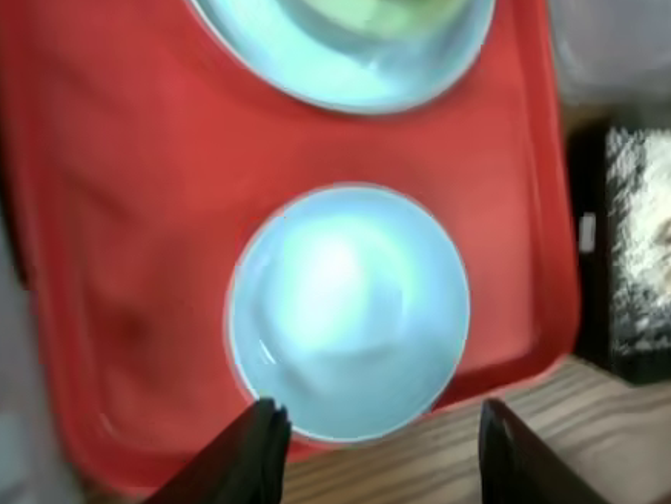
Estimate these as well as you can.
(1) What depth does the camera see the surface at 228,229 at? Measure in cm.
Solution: 25.9
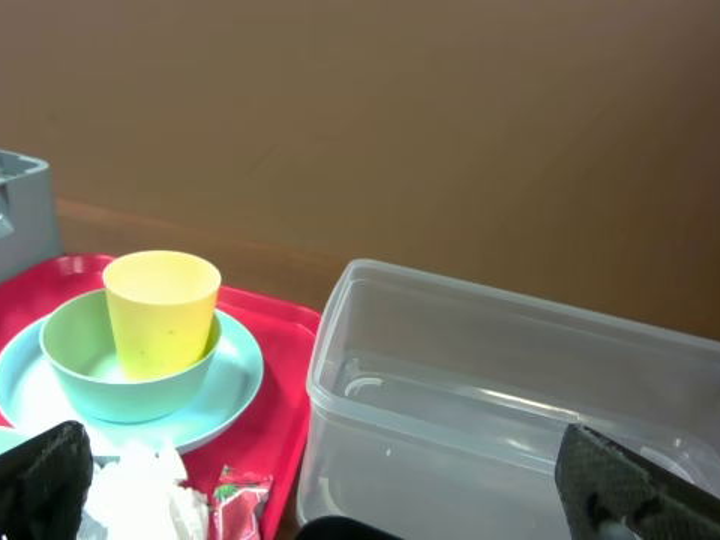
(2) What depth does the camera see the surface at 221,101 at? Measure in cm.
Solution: 57.2
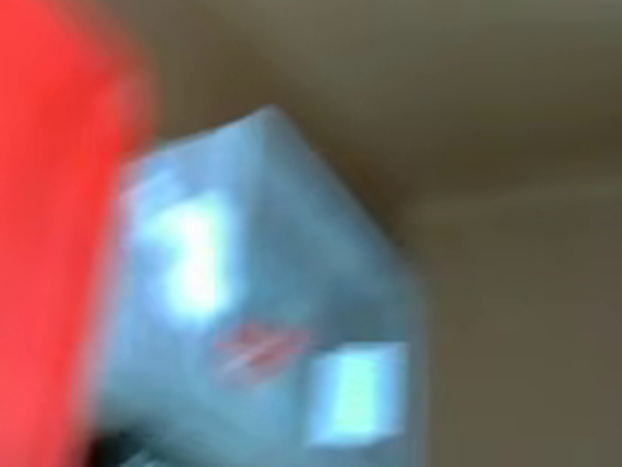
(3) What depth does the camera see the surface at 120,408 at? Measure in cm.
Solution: 65.4
